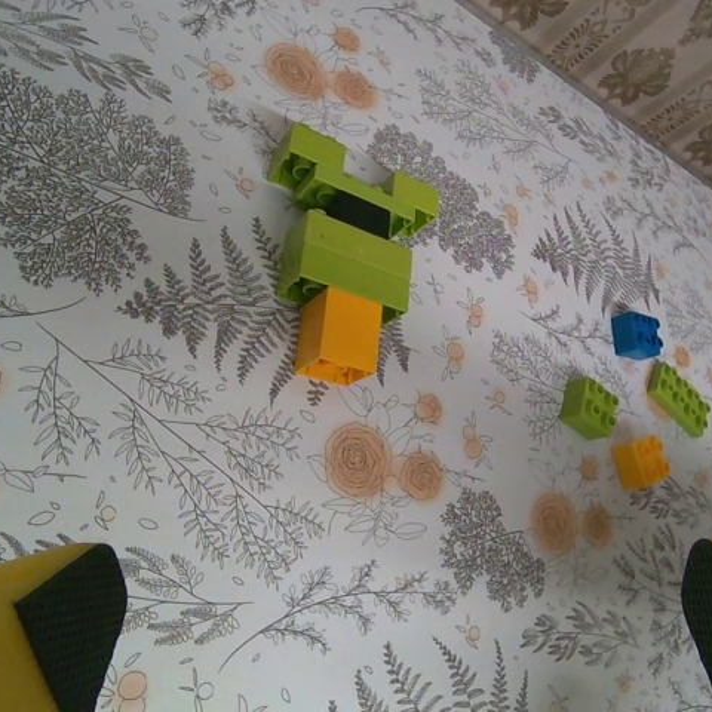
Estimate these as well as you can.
If the robot picked up the loose orange brick at [640, 462], which way would it have to carry it in the image to reach the blue brick at [637, 334], down or up? Answer: Up.
Left or right in the image: which way should the blue brick at [637, 334] be moved to line up with the gripper? Answer: Left.
In the camera view, which horizontal direction from the loose orange brick at [640, 462] is the gripper in? Answer: Left.
